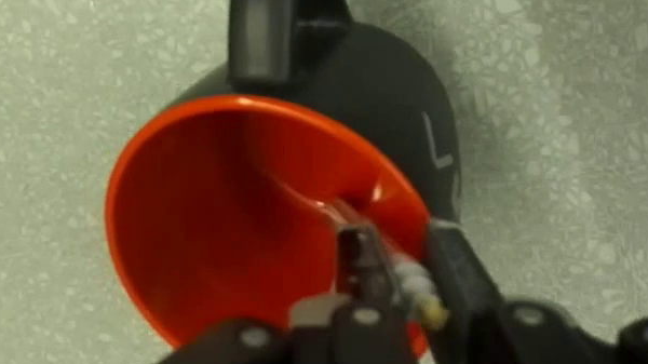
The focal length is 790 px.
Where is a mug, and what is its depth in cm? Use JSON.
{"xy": [221, 216], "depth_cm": 24.4}
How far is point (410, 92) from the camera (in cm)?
19.8
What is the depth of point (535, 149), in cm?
24.6
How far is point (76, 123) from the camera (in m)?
0.31
